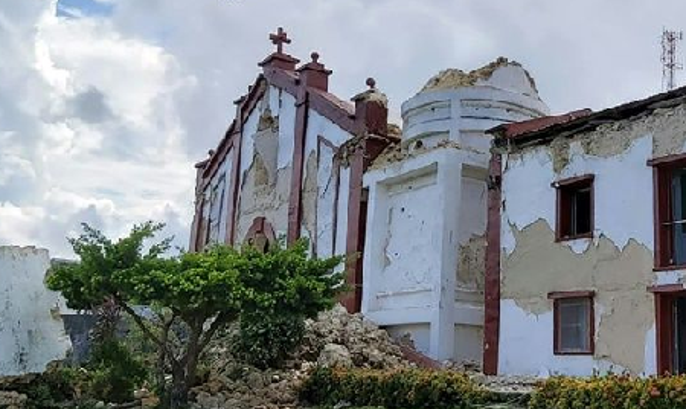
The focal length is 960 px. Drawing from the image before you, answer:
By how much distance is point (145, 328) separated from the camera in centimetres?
1611

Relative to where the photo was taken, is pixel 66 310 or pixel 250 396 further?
pixel 66 310

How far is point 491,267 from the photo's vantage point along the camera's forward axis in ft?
58.9

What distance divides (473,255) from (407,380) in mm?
5293

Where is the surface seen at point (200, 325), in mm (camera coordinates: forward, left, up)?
(15591, 2308, -1962)

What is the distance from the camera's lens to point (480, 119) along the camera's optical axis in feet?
66.8

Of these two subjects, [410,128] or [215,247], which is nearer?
[215,247]

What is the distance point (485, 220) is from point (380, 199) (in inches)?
108

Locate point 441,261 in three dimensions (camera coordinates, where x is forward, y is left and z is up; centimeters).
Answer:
(1922, -194, -113)

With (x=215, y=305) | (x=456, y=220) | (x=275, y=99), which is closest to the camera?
(x=215, y=305)

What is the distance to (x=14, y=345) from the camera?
55.2ft

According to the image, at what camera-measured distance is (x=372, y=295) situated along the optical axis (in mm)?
21297

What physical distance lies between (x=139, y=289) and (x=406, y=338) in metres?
7.14

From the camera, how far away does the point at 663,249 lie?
14967 millimetres

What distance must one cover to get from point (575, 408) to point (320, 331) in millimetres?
7796

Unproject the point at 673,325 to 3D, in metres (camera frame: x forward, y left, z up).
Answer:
(14.80, -4.97, -1.82)

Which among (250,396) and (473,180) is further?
(473,180)

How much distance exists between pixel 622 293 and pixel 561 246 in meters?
1.60

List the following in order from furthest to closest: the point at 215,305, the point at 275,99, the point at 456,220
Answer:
the point at 275,99
the point at 456,220
the point at 215,305

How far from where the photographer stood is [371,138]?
22.2 meters

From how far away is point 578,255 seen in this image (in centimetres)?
1632

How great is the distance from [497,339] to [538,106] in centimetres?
607

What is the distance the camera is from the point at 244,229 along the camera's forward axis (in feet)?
93.6
